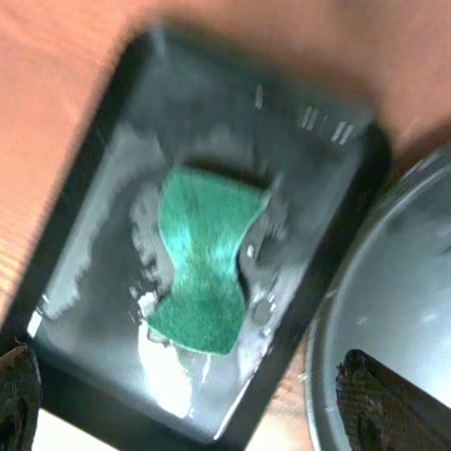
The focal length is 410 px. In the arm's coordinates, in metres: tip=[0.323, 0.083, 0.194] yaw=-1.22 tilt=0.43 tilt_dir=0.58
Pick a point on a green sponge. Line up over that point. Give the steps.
Green sponge: pixel (212, 207)
Spot straight below the gripper: (214, 267)
Offset right in the picture ≈ -0.001 m
Offset up in the picture ≈ 0.040 m
Picture right, in the arm's axes = (cos(yaw), sin(yaw)) = (cos(-1.22), sin(-1.22)) = (0.344, -0.939)
Picture up, in the arm's axes = (-sin(yaw), cos(yaw)) = (0.939, 0.344)
Move = offset right × picture right + offset up × picture up = -0.001 × (0.344, -0.939) + 0.040 × (0.939, 0.344) = (0.037, 0.015) m
Target = tip + move = (0.323, 0.083) + (0.037, 0.015) = (0.360, 0.098) m
Distance to move = √(0.037² + 0.015²) = 0.040 m
Lined up before the move (within 0.02 m)? 0.040 ≥ 0.02, so no
